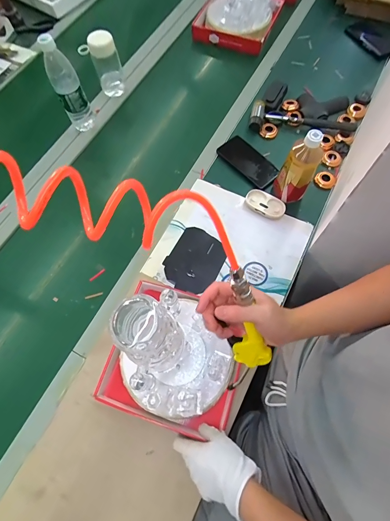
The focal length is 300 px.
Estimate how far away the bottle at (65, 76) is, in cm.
72.8
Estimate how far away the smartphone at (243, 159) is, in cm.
76.4
